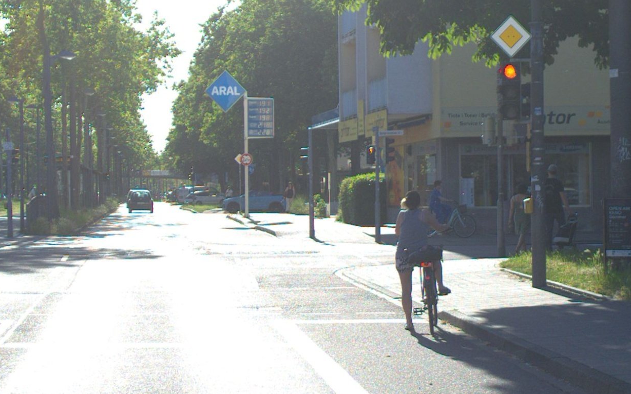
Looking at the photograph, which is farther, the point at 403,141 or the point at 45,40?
the point at 45,40

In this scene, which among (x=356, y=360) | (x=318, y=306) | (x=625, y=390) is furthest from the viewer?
(x=318, y=306)

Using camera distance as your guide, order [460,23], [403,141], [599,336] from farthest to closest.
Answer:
[403,141], [460,23], [599,336]

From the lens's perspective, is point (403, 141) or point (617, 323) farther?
point (403, 141)

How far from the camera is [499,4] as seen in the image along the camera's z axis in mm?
26652

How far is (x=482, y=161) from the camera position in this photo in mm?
63599

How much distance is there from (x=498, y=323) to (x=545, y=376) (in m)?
3.87

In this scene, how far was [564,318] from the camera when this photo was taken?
1900cm

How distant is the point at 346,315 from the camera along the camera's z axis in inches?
835

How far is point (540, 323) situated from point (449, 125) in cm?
3754

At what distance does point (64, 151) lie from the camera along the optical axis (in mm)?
64258

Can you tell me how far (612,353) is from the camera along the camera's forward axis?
612 inches

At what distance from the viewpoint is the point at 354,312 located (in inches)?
855

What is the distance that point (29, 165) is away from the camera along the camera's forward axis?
56.4 metres

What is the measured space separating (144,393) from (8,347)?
3758 mm

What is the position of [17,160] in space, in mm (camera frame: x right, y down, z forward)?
(-9582, -1157, 56353)

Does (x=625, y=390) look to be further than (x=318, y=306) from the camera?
No

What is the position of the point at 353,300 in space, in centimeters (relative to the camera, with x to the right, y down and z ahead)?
(51, 138, 2342)

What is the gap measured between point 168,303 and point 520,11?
749cm

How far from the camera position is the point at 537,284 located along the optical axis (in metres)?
24.7

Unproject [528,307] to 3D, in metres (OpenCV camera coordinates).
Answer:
(2.50, 1.28, 20.64)

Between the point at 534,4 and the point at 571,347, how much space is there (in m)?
11.5

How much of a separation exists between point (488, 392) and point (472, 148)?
1682 inches
